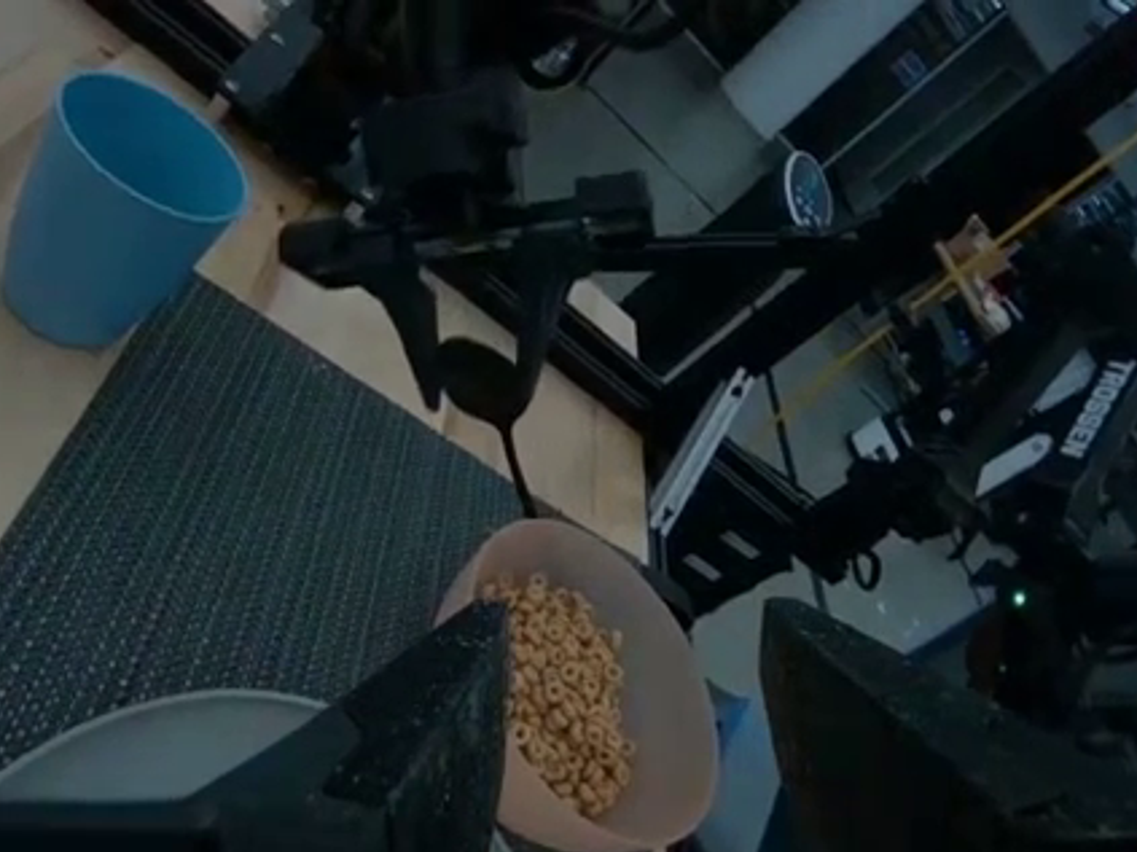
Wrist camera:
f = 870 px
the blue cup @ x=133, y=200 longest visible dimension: 4.6 inches.
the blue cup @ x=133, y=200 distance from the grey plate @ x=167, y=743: 8.1 inches.
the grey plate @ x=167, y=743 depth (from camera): 12.6 inches.
